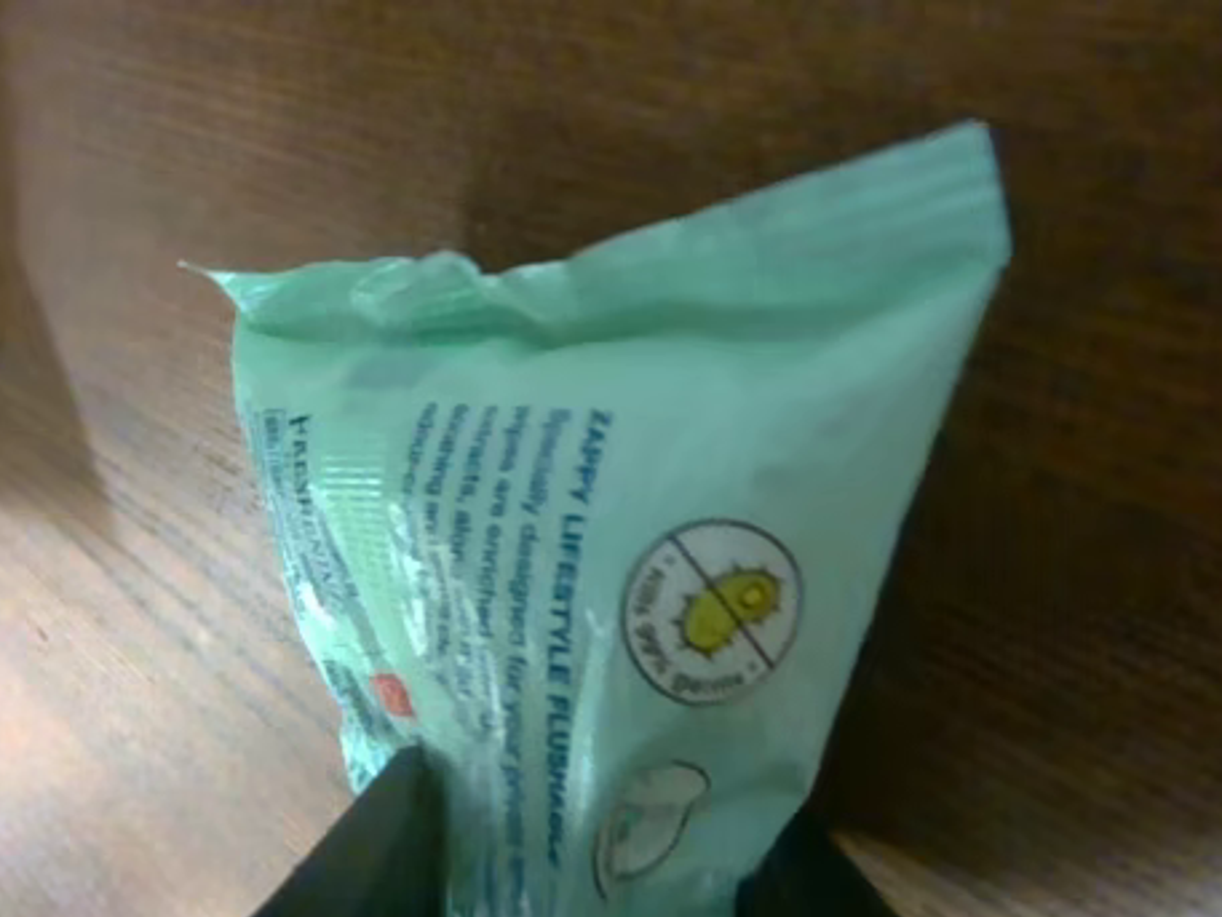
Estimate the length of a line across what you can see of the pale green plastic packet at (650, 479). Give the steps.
Real span ≈ 6.1 cm
Opposite edges: (605, 240), (732, 905)
Apparent span = √((732 − 605)² + (905 − 240)²) = 677 px
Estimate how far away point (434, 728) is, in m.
0.078
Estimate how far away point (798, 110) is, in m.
0.079
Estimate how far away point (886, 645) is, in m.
0.086
